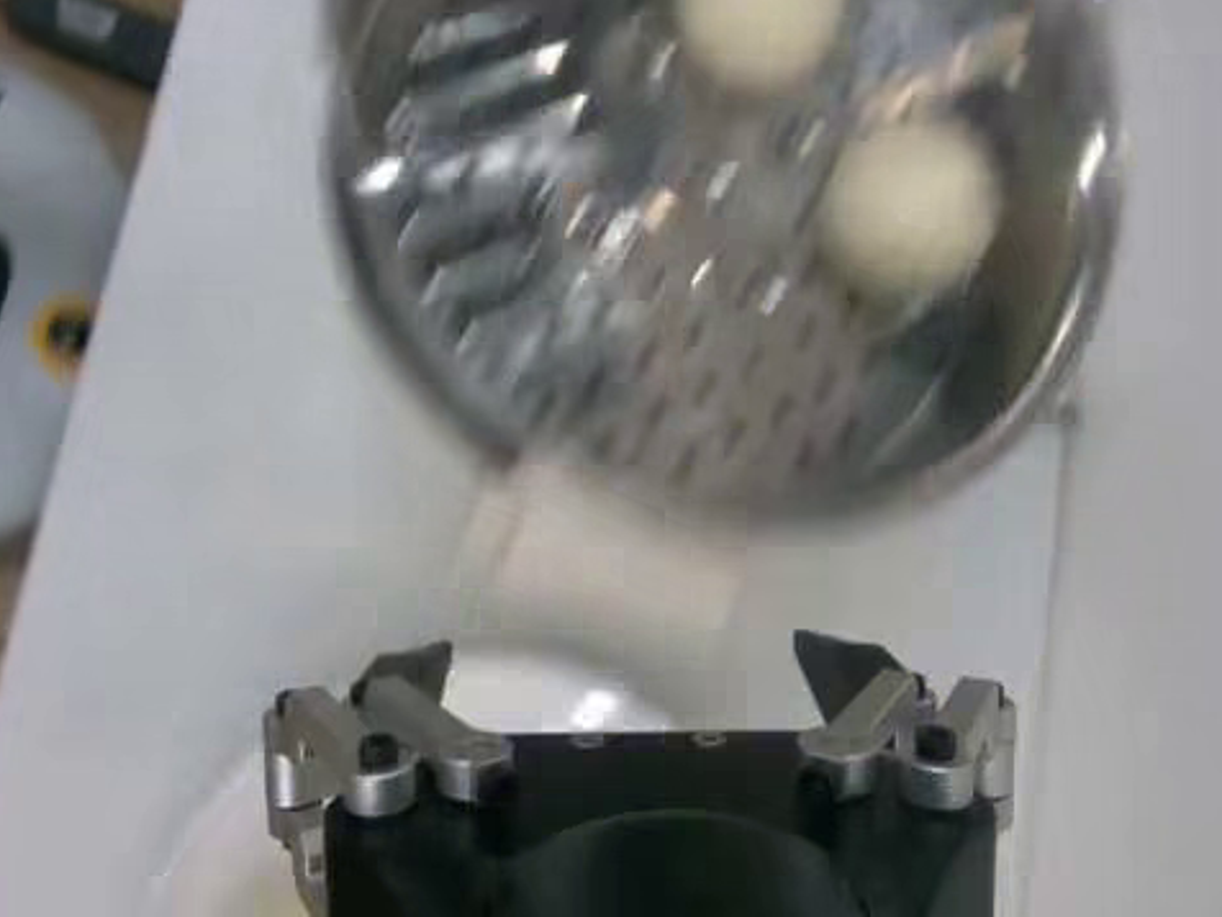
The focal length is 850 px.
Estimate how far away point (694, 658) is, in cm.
48.4
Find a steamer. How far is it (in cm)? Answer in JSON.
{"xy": [535, 306], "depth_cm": 32.6}
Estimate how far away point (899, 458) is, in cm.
33.4
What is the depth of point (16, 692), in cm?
39.6
